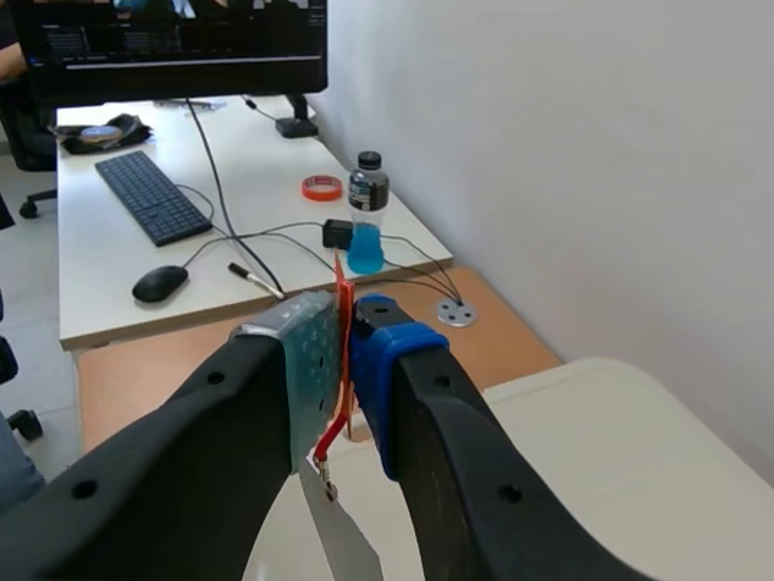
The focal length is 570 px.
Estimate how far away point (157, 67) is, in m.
1.161
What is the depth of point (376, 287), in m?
1.027
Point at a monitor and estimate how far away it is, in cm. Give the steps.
Location: (169, 25)
Opposite edges: (18, 34), (326, 34)
Size in pixels = 326 − 18 = 308 px
Physical size ≈ 59.4 cm
Distance = focal length × physical size / size in pixels = 570 × 59.4 / 308 = 109.9 cm
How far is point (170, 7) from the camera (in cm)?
110.7
